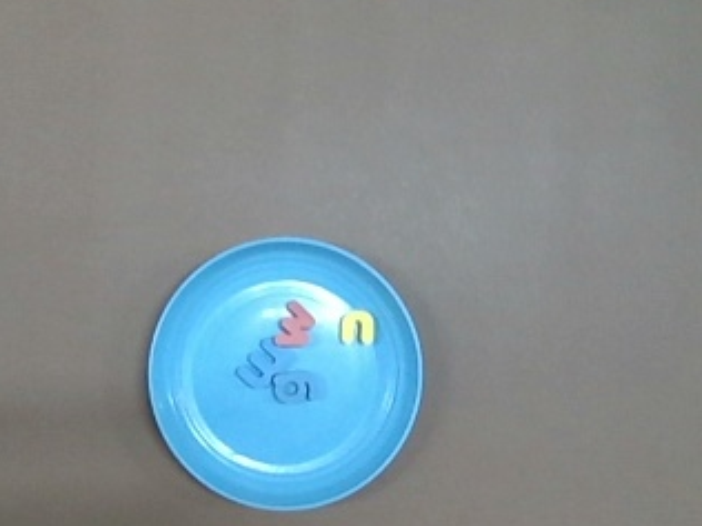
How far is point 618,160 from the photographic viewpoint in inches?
26.24

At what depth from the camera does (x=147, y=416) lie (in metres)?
0.626

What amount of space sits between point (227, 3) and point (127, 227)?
17.8 cm

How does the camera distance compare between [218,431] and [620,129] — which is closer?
[218,431]

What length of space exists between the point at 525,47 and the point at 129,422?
15.75 inches

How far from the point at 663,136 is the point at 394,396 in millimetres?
273

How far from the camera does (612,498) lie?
657 mm

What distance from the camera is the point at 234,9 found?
64.2cm

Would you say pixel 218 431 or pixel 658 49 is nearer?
pixel 218 431

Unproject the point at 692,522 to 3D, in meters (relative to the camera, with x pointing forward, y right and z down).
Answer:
(0.663, 0.256, 0.197)

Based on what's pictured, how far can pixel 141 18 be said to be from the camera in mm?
636

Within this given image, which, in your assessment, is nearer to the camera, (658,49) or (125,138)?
(125,138)

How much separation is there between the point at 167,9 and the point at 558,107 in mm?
294

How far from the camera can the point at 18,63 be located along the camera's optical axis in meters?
0.626

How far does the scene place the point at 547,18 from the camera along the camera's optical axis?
66.5 centimetres

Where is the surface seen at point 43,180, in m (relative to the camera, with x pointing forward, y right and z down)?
(0.624, -0.228, -0.061)

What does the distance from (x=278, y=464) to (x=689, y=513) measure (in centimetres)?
31.3

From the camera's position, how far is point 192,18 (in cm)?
63.9

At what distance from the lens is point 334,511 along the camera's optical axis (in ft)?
2.089

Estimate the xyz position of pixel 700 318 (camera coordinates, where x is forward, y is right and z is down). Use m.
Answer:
(0.669, 0.257, 0.043)

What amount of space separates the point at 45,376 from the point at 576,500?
411mm
